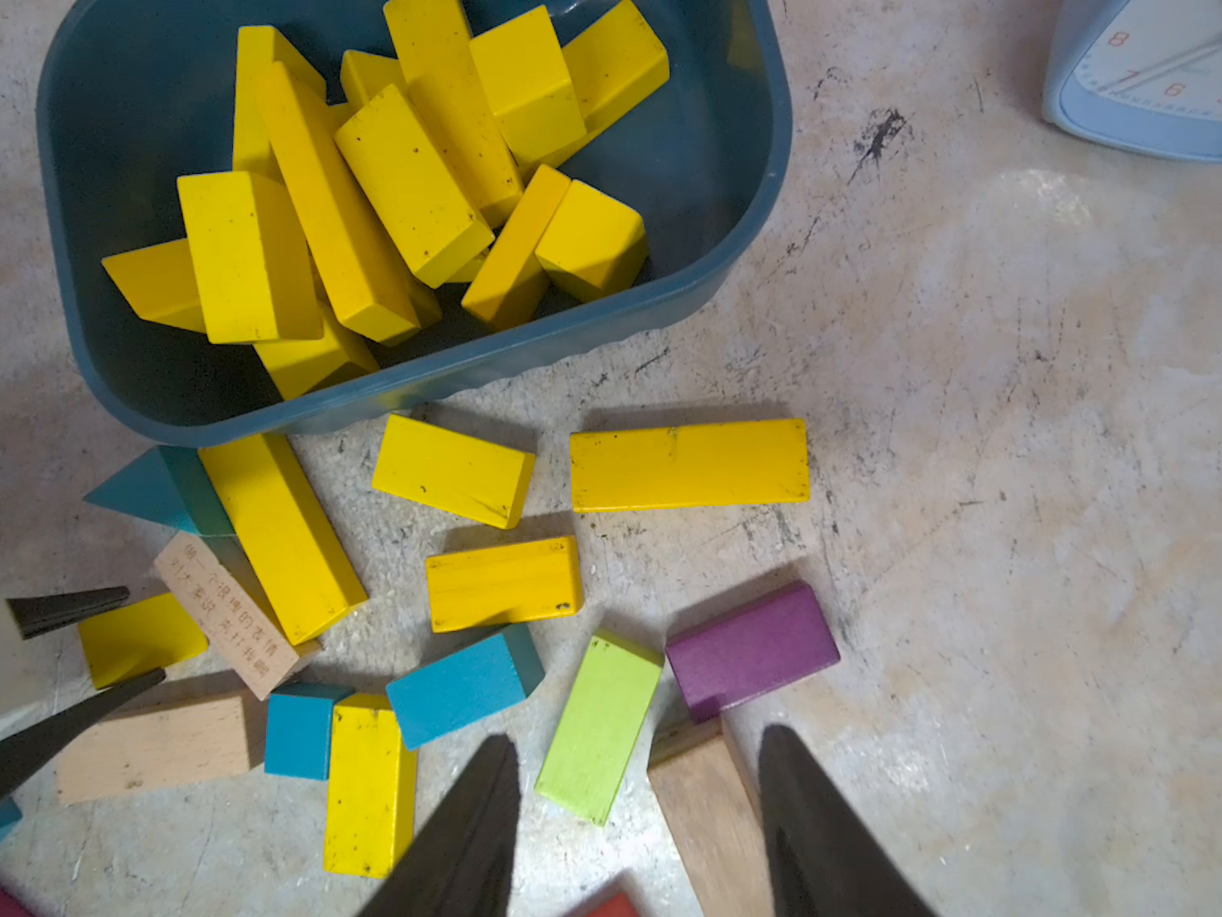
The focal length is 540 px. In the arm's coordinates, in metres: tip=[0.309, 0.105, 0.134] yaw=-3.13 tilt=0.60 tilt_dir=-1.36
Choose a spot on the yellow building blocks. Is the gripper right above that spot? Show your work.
Yellow building blocks: at (408, 181)
Where the gripper would land: (672, 654)
Offset right in the image ≈ -0.090 m
Offset up in the image ≈ 0.155 m
Image right, in the arm's axes = (cos(yaw), sin(yaw)) = (cos(-3.13), sin(-3.13)) = (-1.000, -0.012)
Image up, in the arm's axes = (-sin(yaw), cos(yaw)) = (0.012, -1.000)
Move = offset right · image right + offset up · image up = -0.090 · (-1.000, -0.012) + 0.155 · (0.012, -1.000) = (0.092, -0.154) m
New position = tip + move = (0.309, 0.105) + (0.092, -0.154) = (0.401, -0.049) m
Distance to move = √(0.092² + (-0.154)²) = 0.179 m
Lined up (within 0.02 m)? 0.179 ≥ 0.02, so no
